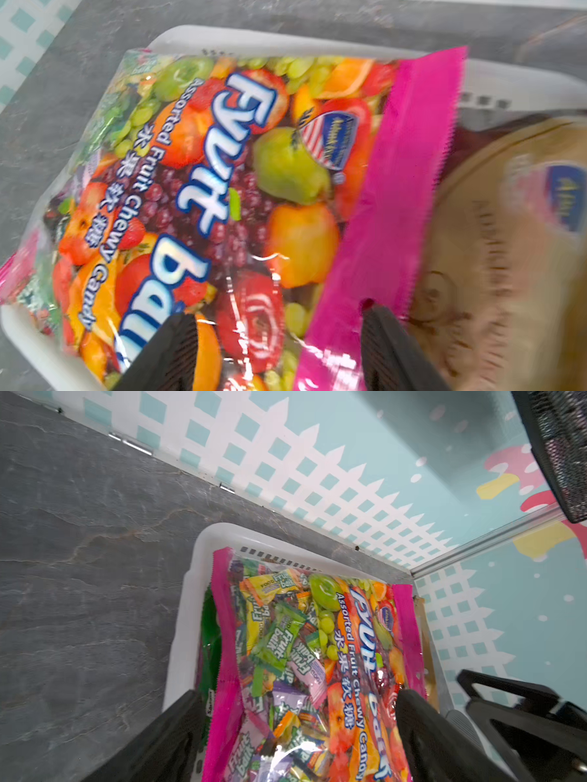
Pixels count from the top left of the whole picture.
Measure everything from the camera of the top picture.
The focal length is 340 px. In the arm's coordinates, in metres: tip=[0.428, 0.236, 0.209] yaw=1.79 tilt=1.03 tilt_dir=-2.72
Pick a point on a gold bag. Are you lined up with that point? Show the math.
Gold bag: pixel (562, 244)
Going straight down, the gripper lands at: (323, 348)
Offset right in the image: about 0.100 m
Offset up in the image: about 0.034 m
Image right, in the arm's axes = (cos(yaw), sin(yaw)) = (cos(1.79), sin(1.79)) = (-0.217, 0.976)
Image up, in the arm's axes = (-sin(yaw), cos(yaw)) = (-0.976, -0.217)
Move = offset right * image right + offset up * image up = 0.100 * (-0.217, 0.976) + 0.034 * (-0.976, -0.217) = (-0.055, 0.090) m
New position = tip + move = (0.428, 0.236) + (-0.055, 0.090) = (0.373, 0.326) m
Distance to move = sqrt((-0.055)^2 + 0.090^2) = 0.105 m
Lined up (within 0.02 m)? 0.105 >= 0.02, so no
